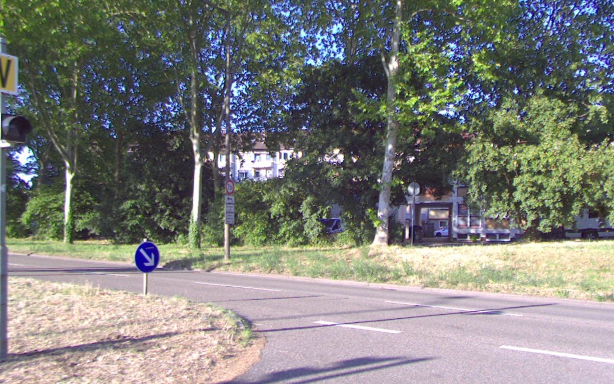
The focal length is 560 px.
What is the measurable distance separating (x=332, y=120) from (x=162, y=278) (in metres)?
18.4

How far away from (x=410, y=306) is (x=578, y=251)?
956 centimetres

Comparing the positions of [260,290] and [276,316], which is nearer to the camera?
[276,316]

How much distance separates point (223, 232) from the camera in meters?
34.3

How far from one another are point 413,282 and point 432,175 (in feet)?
44.3

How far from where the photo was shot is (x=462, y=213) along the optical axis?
51.3 metres

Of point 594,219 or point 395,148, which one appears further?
point 594,219

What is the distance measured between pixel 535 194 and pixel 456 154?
4215 millimetres

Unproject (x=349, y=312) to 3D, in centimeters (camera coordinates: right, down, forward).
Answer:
(78, 212, 1012)

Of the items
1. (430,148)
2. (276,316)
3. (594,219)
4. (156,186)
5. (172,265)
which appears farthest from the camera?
(156,186)

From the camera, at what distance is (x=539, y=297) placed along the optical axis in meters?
14.5

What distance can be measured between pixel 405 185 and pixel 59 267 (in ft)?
53.4

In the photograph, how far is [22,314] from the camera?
26.7 ft

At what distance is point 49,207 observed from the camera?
42.3m

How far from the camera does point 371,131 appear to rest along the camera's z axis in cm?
2980

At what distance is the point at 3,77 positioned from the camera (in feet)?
19.2

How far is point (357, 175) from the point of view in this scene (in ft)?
91.8

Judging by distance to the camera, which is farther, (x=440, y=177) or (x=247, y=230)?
(x=247, y=230)

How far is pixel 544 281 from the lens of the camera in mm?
15191

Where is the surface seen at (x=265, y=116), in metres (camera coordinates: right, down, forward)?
(-3.20, -5.56, 43.35)

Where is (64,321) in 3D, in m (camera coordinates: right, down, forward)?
(-3.46, 1.77, 7.72)

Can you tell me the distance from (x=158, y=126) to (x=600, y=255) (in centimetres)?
3255

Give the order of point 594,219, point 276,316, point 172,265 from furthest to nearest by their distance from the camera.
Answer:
1. point 594,219
2. point 172,265
3. point 276,316
